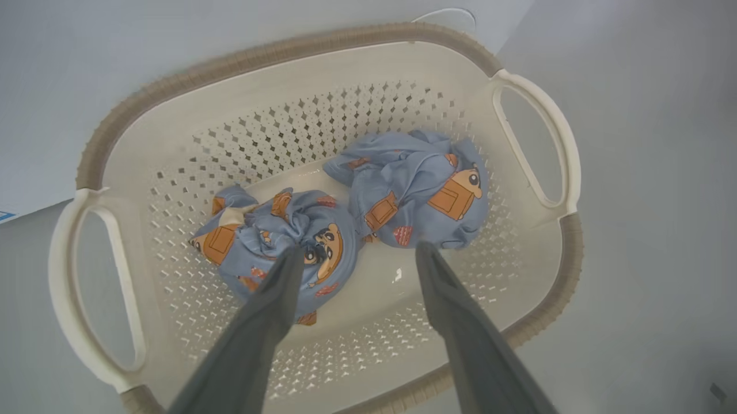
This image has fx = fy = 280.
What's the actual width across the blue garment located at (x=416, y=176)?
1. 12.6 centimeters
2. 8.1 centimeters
1.

